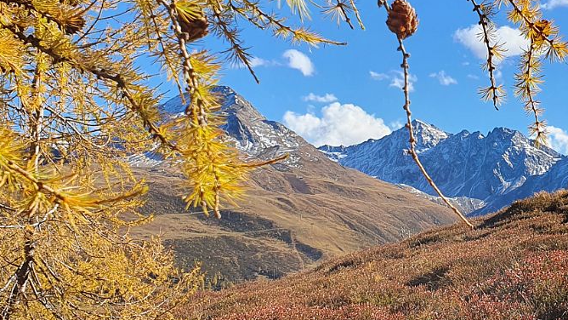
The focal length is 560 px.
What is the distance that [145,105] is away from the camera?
6.31 ft

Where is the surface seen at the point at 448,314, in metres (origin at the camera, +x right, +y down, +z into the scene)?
(2.50, 2.35, 8.01)

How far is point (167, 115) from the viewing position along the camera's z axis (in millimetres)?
1879

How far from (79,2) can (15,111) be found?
2.25 ft

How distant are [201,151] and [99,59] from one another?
1209mm

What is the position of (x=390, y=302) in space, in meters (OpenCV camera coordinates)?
(2.03, 2.65, 10.10)

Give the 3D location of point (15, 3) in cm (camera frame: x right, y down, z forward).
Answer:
(-99, -61, 262)

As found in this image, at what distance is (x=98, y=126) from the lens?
3779 mm

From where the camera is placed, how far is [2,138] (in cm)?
174

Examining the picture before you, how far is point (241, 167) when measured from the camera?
1507 millimetres

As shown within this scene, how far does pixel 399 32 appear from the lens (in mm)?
1345

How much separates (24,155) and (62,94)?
2.30 m

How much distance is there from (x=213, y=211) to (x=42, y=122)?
106 cm

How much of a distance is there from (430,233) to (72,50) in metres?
25.5

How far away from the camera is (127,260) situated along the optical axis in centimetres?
881

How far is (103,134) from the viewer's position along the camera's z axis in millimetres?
3947

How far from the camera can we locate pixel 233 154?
61.1 inches
